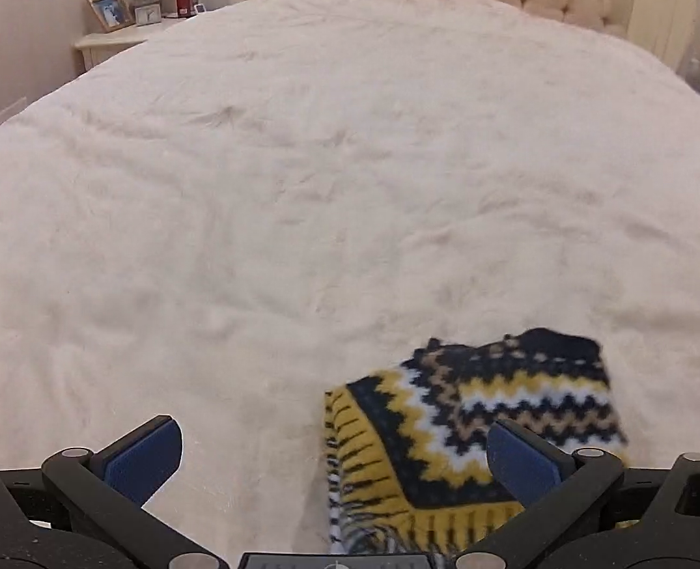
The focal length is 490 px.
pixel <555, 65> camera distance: 42in.
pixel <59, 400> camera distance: 14in.
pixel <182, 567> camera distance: 2in.
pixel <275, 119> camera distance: 29in.
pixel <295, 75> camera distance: 36in.
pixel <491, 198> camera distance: 24in.
